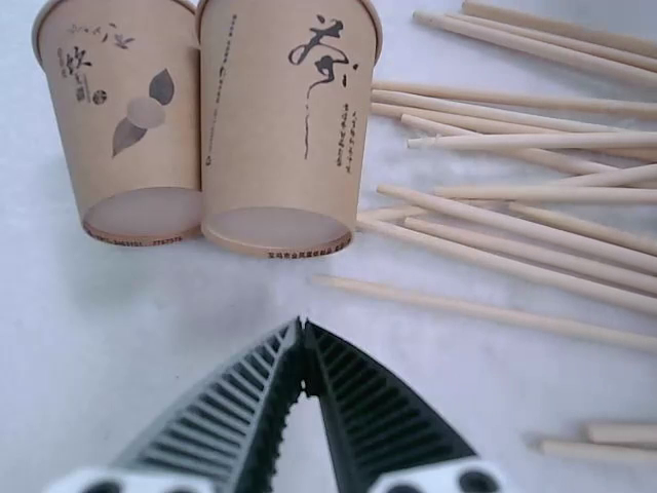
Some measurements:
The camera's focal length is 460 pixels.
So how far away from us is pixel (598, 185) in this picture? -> Roughly 0.18 m
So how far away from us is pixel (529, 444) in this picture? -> Roughly 0.15 m
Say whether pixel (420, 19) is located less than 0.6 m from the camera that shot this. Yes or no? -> Yes
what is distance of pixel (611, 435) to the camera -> Roughly 0.15 m
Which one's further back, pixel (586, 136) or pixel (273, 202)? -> Pixel (586, 136)
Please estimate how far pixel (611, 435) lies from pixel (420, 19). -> Roughly 0.20 m
